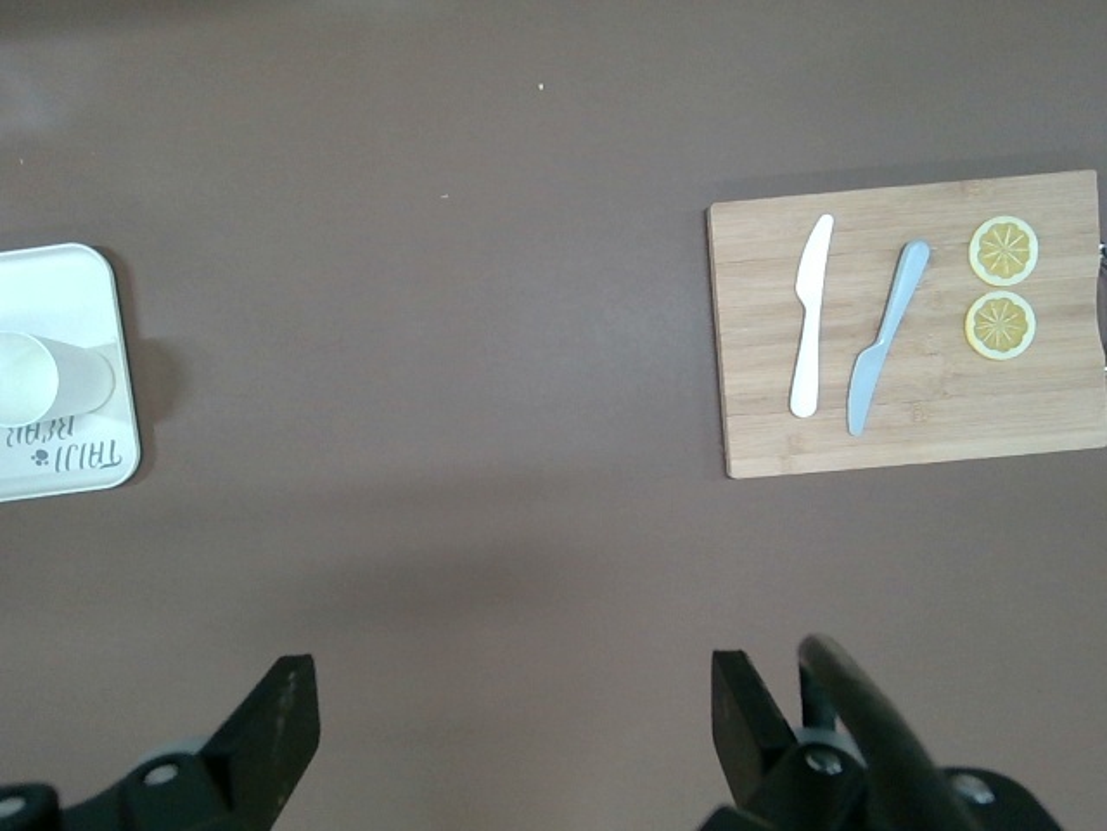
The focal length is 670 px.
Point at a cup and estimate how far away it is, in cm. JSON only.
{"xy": [71, 380], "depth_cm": 54.5}
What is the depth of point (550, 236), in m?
0.589
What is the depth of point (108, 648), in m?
0.614
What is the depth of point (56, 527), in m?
0.610
